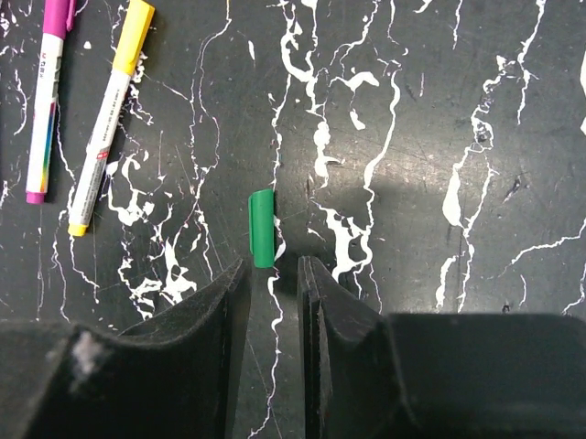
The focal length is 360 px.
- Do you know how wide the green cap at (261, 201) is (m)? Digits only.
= 0.013
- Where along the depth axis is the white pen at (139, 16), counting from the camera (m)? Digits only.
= 0.193
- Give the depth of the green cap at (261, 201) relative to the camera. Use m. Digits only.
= 0.188
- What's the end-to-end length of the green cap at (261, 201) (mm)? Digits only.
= 41
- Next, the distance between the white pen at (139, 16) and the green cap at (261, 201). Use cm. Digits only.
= 12.1
